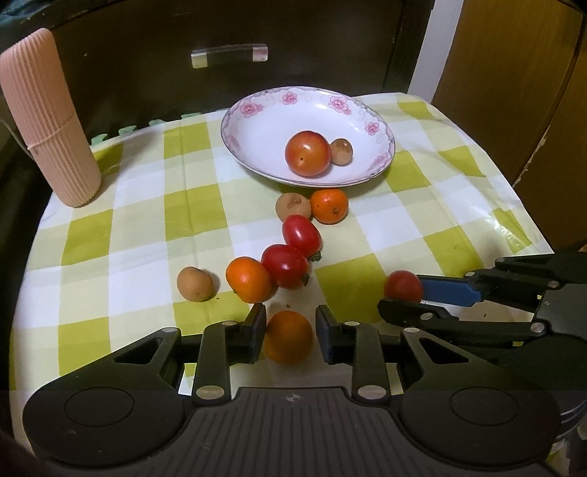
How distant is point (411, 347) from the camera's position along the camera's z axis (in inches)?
3.19

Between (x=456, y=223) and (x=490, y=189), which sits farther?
(x=490, y=189)

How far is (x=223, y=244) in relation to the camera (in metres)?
0.224

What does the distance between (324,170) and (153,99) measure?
0.806 feet

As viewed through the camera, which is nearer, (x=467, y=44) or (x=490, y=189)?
(x=490, y=189)

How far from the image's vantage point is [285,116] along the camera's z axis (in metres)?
0.316

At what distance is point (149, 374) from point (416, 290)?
167 millimetres

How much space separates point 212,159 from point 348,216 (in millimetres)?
158

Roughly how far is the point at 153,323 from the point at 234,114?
0.759ft

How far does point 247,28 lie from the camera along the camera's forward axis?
0.247 meters

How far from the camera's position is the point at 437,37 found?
612mm

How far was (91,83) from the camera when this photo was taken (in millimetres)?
231

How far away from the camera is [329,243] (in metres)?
0.236

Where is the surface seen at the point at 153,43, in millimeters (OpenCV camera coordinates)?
(-166, -244, 226)

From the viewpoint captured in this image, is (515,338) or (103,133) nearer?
(515,338)

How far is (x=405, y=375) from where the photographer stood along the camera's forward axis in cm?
8.3

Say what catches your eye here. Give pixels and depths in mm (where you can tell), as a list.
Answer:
- green-checked tablecloth (422, 220): 256 mm
- brown longan (341, 151): 260 mm
- ribbed pink cylinder (47, 120)
- white flowered plate (256, 124): 298 mm
- red tomato (403, 287): 175 mm
- large tomato (307, 152): 238 mm

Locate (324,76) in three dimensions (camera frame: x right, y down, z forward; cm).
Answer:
(4.4, -24.1, 32.7)
